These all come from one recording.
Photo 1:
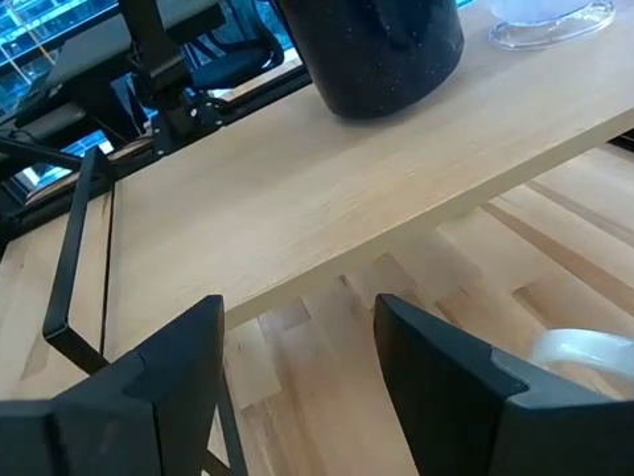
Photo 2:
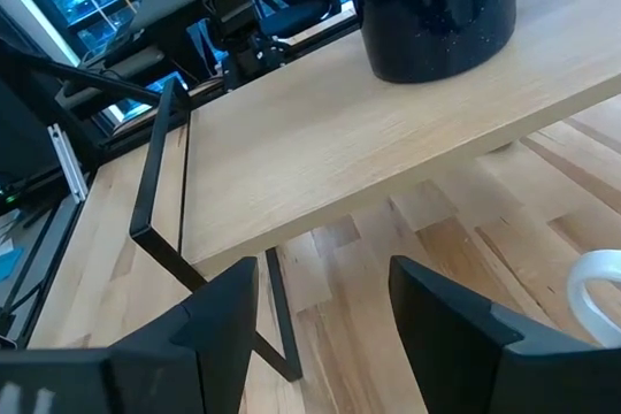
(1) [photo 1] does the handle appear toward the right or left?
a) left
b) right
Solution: b) right
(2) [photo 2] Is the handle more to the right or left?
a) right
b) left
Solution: a) right
